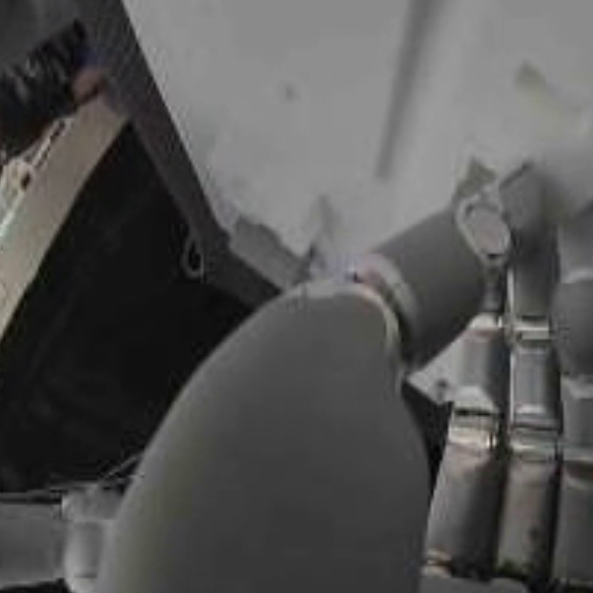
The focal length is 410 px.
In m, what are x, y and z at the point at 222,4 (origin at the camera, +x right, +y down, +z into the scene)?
(-0.032, -0.088, 0.140)

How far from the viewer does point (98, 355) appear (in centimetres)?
131.0

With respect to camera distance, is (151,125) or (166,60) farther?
(151,125)

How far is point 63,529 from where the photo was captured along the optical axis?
0.48 metres

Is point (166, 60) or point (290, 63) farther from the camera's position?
point (166, 60)

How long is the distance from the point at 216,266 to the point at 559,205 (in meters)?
0.56

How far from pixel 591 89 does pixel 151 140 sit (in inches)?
15.03

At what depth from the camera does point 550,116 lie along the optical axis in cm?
8.2

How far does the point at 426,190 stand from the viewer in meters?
0.14

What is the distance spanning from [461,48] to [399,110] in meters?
0.04

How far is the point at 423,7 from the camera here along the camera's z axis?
0.09 metres

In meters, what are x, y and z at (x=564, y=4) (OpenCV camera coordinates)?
(0.051, -0.051, 0.062)

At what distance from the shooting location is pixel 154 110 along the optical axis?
320 mm

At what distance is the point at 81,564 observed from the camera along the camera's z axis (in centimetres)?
46.2

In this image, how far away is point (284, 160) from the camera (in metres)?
0.20

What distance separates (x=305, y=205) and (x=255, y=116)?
4.9cm

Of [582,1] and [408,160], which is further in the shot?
[408,160]

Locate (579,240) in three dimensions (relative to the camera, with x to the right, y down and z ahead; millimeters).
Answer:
(94, -18, 110)

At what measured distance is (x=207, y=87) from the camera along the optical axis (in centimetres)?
20.0

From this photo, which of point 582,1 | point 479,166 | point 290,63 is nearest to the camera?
point 582,1

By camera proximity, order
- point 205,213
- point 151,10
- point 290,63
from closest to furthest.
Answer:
point 290,63 < point 151,10 < point 205,213

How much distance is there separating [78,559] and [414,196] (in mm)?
560

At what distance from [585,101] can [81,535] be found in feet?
2.02
